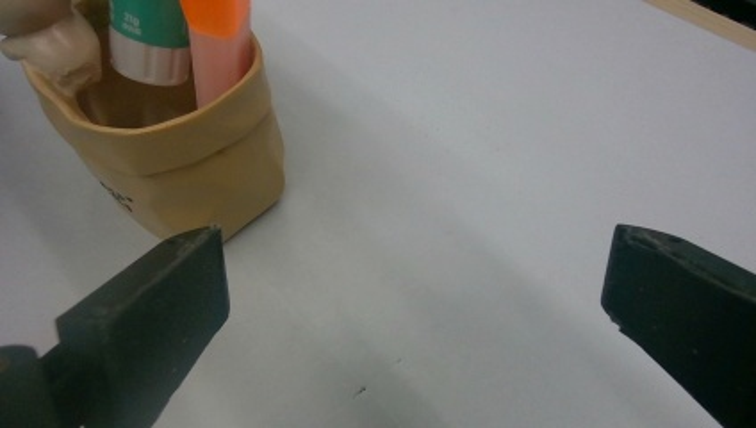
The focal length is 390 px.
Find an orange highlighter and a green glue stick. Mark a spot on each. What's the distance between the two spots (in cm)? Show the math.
Orange highlighter: at (216, 47), depth ≈ 11.3 cm
Green glue stick: at (150, 57), depth ≈ 12.9 cm
Difference across the image ≈ 2.9 cm
Depth difference = 12.9 - 11.3 = 1.6 cm
Total distance = √(difference across the image² + depth difference²) = √(2.9² + 1.6²) = 3.3 cm
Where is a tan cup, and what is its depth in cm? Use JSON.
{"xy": [188, 168], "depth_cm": 12.5}
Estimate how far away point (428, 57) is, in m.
0.26
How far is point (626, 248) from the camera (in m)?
0.08
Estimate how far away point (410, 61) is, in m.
0.26
